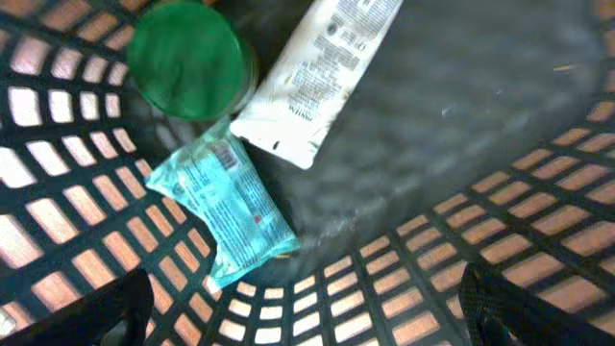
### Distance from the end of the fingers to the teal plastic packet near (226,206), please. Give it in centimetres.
approx. 15.6 centimetres

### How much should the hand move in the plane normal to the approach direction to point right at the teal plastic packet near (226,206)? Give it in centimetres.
6.2 centimetres to the left / 5.5 centimetres down

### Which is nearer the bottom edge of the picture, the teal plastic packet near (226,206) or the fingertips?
the fingertips

